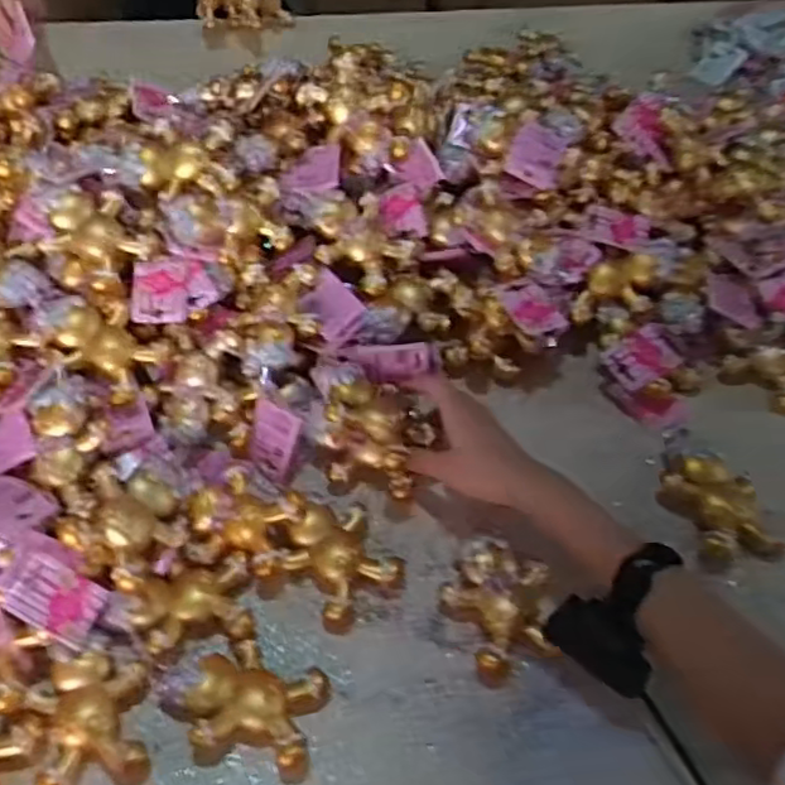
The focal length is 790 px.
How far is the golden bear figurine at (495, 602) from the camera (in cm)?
58.5
